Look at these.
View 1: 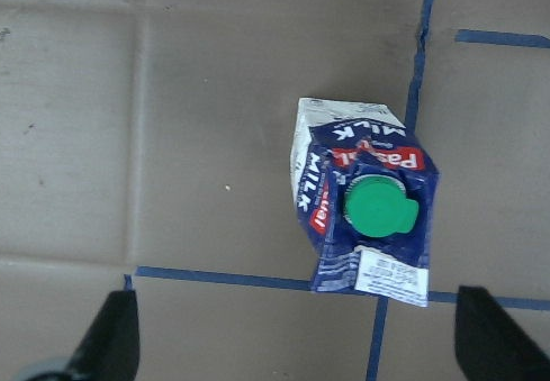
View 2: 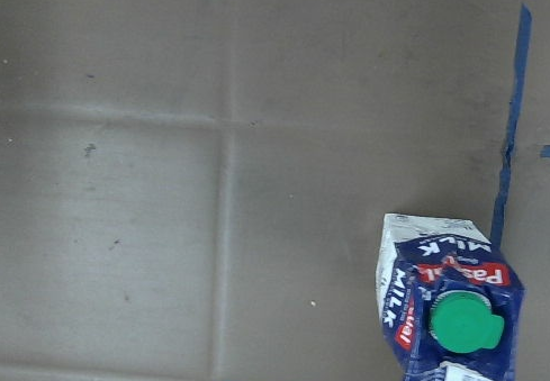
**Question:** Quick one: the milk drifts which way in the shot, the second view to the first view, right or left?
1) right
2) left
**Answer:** 2

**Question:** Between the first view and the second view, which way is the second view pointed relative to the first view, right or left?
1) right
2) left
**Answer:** 2

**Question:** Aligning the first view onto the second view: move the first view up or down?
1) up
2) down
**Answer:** 2

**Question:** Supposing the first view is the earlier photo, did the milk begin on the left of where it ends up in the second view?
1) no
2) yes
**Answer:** 2

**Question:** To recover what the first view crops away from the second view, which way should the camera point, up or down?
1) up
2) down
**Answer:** 1

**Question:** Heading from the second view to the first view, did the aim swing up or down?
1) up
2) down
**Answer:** 2

